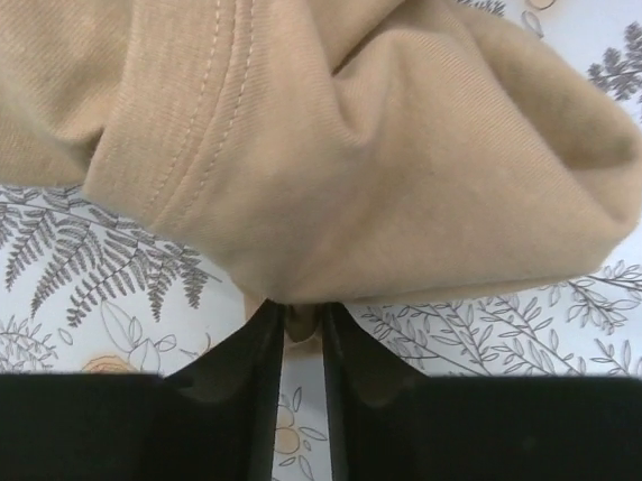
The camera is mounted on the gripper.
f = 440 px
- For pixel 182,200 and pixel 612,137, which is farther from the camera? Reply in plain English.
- Pixel 612,137 is the farther one.
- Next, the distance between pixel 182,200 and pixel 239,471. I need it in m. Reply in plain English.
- Straight line: 0.05 meters.
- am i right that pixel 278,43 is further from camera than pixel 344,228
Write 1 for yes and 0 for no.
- 0
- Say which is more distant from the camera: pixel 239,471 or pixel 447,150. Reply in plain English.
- That would be pixel 447,150.
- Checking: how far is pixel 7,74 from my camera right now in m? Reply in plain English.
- The depth is 0.07 meters.
